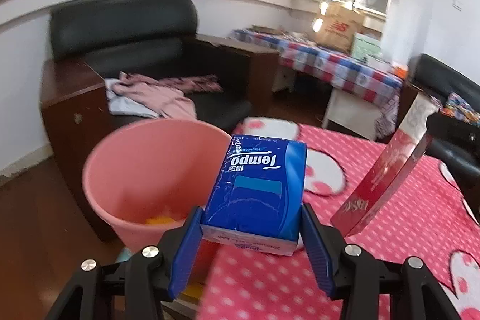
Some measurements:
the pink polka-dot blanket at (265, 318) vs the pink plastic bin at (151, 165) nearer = pink polka-dot blanket
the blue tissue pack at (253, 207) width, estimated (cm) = 5
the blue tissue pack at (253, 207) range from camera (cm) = 12
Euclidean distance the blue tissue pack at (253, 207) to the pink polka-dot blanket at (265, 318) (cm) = 13
